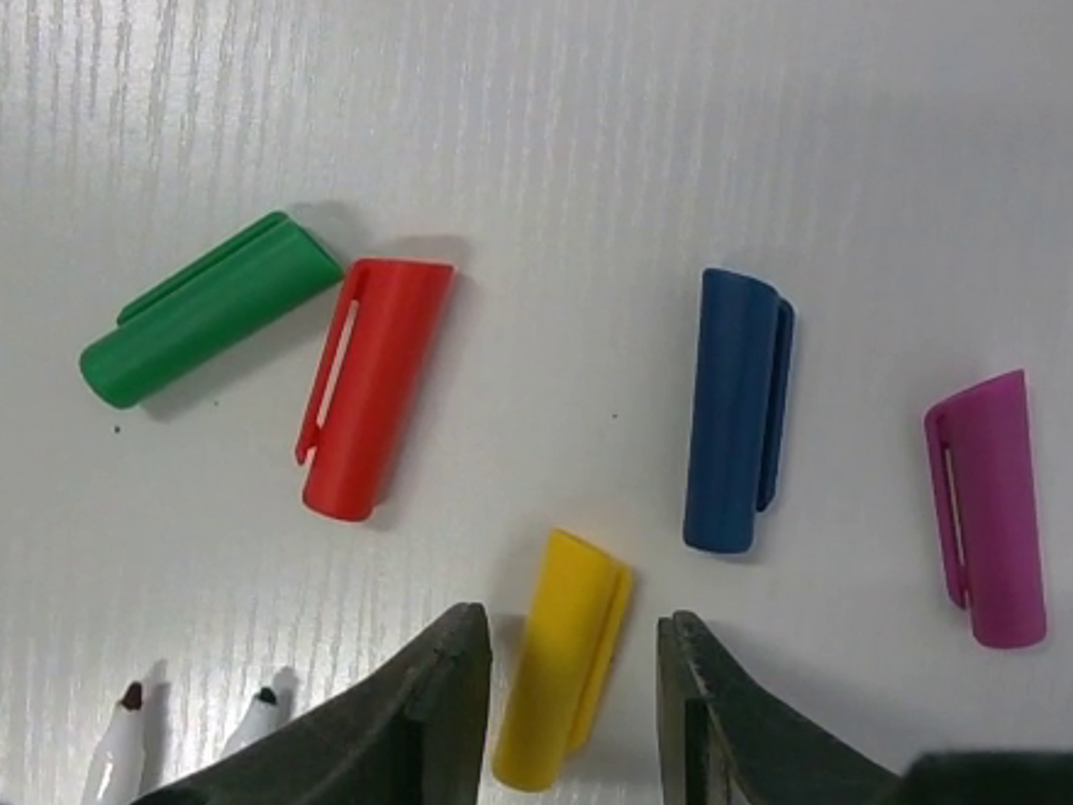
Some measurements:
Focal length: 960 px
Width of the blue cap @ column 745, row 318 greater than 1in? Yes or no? no
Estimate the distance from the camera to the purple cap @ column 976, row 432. about 5.6in
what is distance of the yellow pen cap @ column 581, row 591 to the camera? about 5.8in
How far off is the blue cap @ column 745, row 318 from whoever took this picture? about 5.5in
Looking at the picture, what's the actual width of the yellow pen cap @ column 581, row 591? about 0.5in
